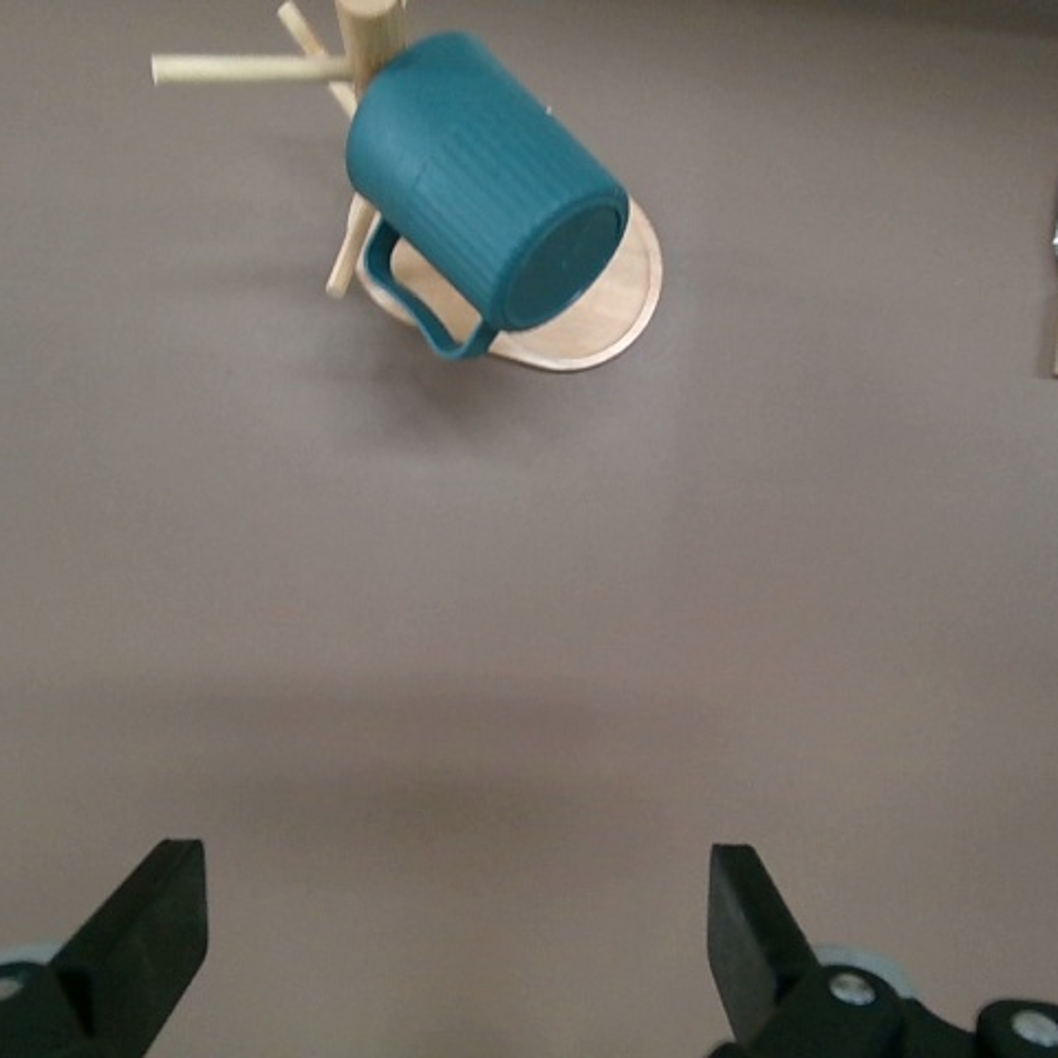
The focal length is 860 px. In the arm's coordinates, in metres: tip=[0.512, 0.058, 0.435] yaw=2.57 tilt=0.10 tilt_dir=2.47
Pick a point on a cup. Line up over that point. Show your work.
Cup: pixel (472, 175)
Going straight down, the gripper lands at: (441, 567)
Offset right in the picture: about 0.015 m
Offset up in the picture: about 0.184 m
Picture right, in the arm's axes = (cos(yaw), sin(yaw)) = (cos(2.57), sin(2.57)) = (-0.841, 0.541)
Picture up, in the arm's axes = (-sin(yaw), cos(yaw)) = (-0.541, -0.841)
Move = offset right * picture right + offset up * picture up = 0.015 * (-0.841, 0.541) + 0.184 * (-0.541, -0.841) = (-0.112, -0.147) m
New position = tip + move = (0.512, 0.058) + (-0.112, -0.147) = (0.400, -0.089) m
Distance to move = sqrt((-0.112)^2 + (-0.147)^2) = 0.185 m
Lined up before moving (within 0.02 m)? 0.185 >= 0.02, so no
